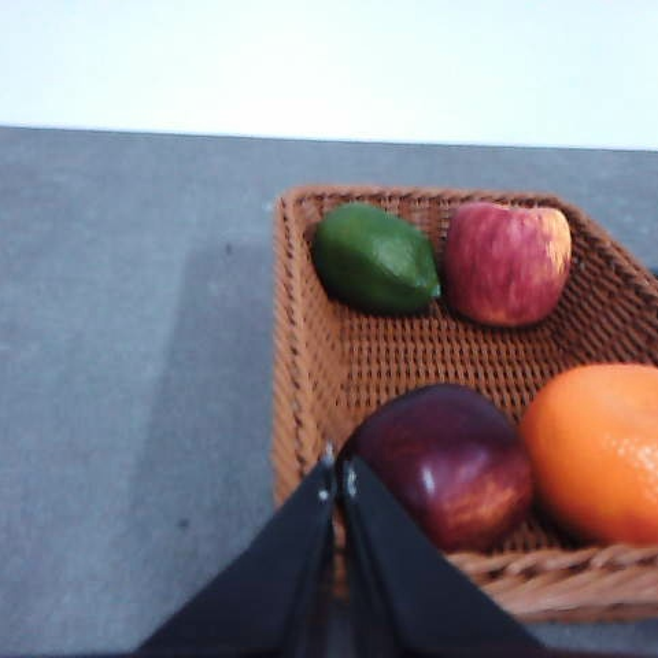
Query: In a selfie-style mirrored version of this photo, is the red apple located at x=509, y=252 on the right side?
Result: no
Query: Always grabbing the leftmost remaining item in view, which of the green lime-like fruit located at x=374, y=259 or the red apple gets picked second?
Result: the red apple
